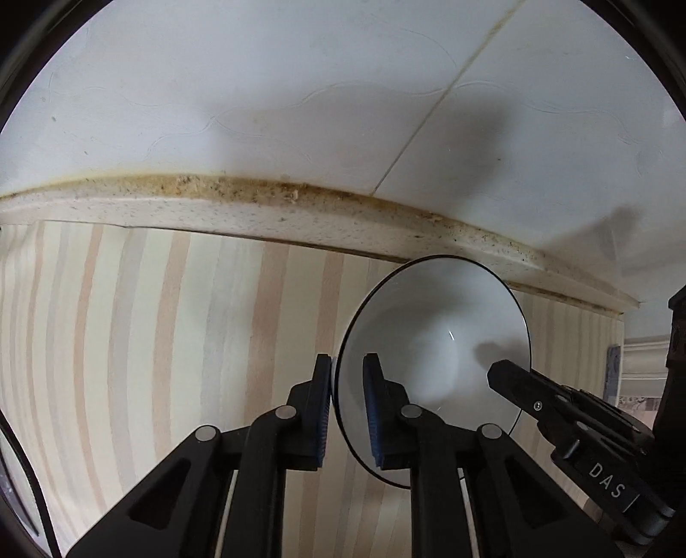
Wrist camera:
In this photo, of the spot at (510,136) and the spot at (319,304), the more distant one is the spot at (319,304).
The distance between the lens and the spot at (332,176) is thirteen centimetres.
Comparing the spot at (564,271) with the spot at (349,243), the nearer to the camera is the spot at (349,243).
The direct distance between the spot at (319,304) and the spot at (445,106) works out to twelve centimetres.
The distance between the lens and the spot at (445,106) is eight centimetres.
